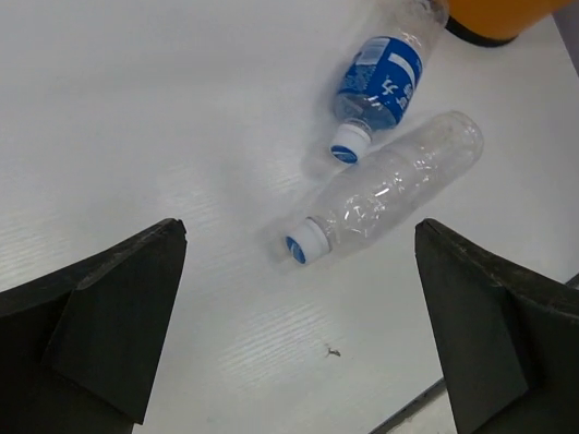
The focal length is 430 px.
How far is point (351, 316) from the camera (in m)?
0.358
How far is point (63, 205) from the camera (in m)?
0.277
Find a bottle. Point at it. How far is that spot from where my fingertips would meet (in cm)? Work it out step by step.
Where the fingertips would meet: at (300, 225), depth ≈ 14.9 cm
Bottle: at (369, 199), depth ≈ 33.1 cm
Ahead = object depth - fingertip depth = 33.1 - 14.9 = 18.2 cm
Right of the fingertips ≈ 4.6 cm
Down from the fingertips ≈ 0.0 cm
Straight-line distance = √(ahead² + right² + down²) = √(18.2² + 4.6² + 0.0²) = 18.8 cm
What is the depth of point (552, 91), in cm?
58.2
